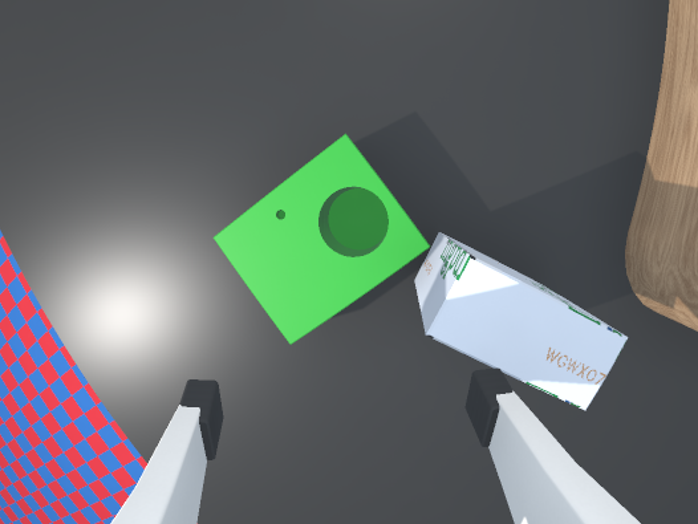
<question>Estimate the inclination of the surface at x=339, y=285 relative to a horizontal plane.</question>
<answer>approx. 0°</answer>
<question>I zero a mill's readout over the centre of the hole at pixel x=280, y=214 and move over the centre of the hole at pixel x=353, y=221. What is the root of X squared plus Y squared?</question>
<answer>approx. 3.2 centimetres</answer>
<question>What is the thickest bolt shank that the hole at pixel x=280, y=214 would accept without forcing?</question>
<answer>approx. 0.4 centimetres</answer>
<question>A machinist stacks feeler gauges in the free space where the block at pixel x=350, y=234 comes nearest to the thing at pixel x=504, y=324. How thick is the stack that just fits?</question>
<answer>approx. 0.4 centimetres</answer>
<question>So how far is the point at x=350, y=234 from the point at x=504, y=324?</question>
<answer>approx. 11.1 centimetres</answer>
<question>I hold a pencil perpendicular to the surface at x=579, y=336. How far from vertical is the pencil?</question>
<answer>approx. 0°</answer>
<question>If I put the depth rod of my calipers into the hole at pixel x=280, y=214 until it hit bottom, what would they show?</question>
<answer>approx. 0.5 centimetres</answer>
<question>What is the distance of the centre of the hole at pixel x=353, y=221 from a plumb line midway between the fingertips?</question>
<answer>approx. 4.3 centimetres</answer>
